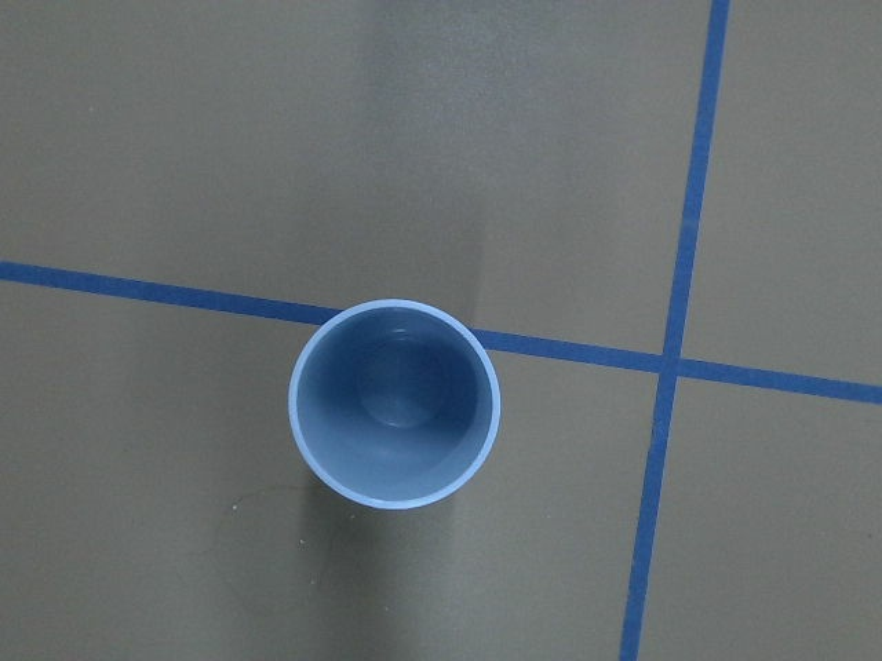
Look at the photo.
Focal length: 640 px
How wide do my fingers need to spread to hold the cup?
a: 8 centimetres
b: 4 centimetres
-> a
